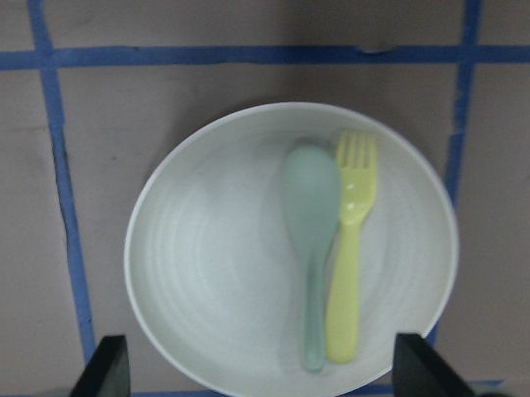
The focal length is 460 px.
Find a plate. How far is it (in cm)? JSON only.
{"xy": [213, 277], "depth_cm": 30.9}
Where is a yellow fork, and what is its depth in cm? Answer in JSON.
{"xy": [355, 154], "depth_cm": 26.3}
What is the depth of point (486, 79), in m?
0.270
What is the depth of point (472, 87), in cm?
27.1
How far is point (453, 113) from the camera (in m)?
0.276
